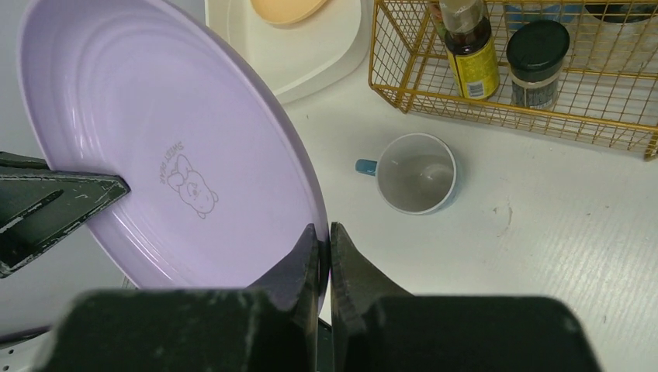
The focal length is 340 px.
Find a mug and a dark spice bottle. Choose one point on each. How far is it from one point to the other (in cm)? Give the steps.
Mug: at (414, 168), depth ≈ 40.8 cm
Dark spice bottle: at (469, 40), depth ≈ 26.7 cm
Offset in the image plane ≈ 9.5 cm
Depth offset = 40.8 - 26.7 = 14.1 cm
Distance = sqrt(offset in the image plane^2 + depth offset^2) = sqrt(9.5^2 + 14.1^2) = 17.0 cm
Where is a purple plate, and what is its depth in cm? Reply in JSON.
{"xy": [154, 110], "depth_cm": 17.1}
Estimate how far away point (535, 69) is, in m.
0.251
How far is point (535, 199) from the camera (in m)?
0.363
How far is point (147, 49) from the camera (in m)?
0.149
